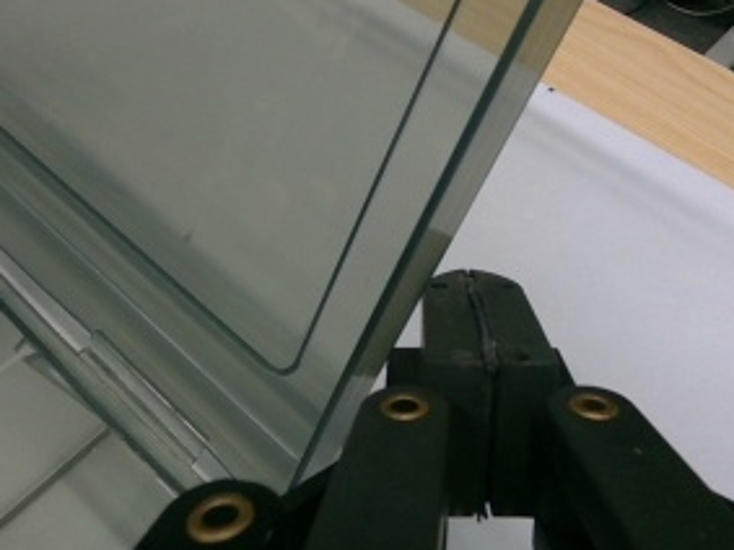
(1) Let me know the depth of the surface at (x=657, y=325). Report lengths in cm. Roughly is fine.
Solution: about 15 centimeters
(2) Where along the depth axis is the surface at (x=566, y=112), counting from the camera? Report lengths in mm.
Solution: about 199 millimeters
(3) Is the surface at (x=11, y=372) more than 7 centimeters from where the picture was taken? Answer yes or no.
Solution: yes
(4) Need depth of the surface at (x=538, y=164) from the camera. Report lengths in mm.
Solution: about 184 millimeters
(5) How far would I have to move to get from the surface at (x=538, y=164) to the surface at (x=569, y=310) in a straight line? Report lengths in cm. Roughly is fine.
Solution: about 6 centimeters
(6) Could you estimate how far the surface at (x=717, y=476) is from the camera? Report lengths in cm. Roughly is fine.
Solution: about 13 centimeters
